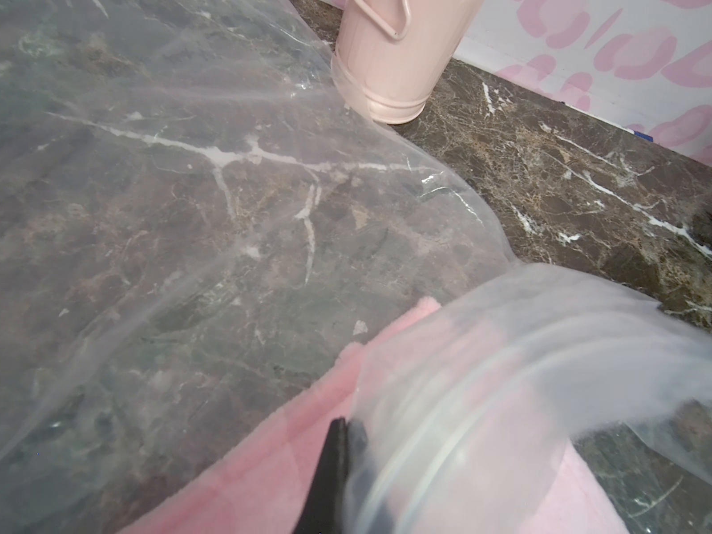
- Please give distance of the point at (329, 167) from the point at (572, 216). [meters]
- Measured point to point, the point at (329, 167) and the point at (572, 216) are 0.235 meters apart.
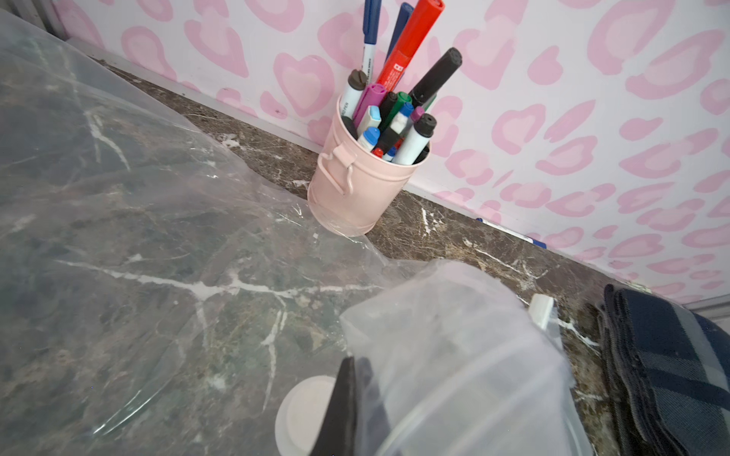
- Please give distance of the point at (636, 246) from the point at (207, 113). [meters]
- Measured point to point, the point at (636, 246) and the point at (207, 113) are 0.711 meters apart.
